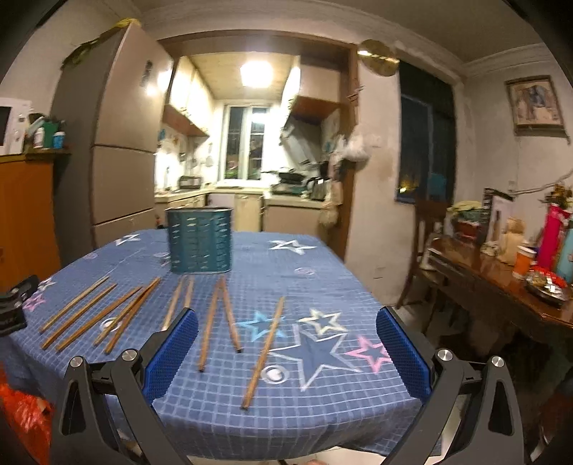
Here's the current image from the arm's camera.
Relative to the camera, is the spot at (284, 172) nearer than the spot at (152, 155)?
(a) Yes (b) No
Answer: b
Who's farther from the camera here, the spot at (295, 273) or the spot at (326, 311)?
(a) the spot at (295, 273) (b) the spot at (326, 311)
Answer: a
What's the straight distance from the spot at (284, 172) over to the spot at (326, 311)?
(a) 0.96 m (b) 2.08 m
Answer: b
What is the depth value of the spot at (351, 84)?
(a) 1.23 m (b) 0.87 m (c) 2.46 m (d) 1.74 m
Answer: a
How far is the spot at (444, 107) away from the spot at (295, 273)?
(a) 3.41 m (b) 2.26 m (c) 7.77 m (d) 5.15 m
Answer: b
what is distance of the spot at (444, 107) to the camera
(a) 0.33 m (b) 0.16 m (c) 1.41 m (d) 0.68 m
Answer: c
How much distance lies between the spot at (351, 84) and the spot at (303, 192), point to point?
(a) 1.19 m (b) 2.65 m (c) 1.78 m
Answer: a
What's the distance from my viewpoint to the spot at (303, 192)?
(a) 4.80 m (b) 0.46 m (c) 1.01 m (d) 2.20 m
Answer: d
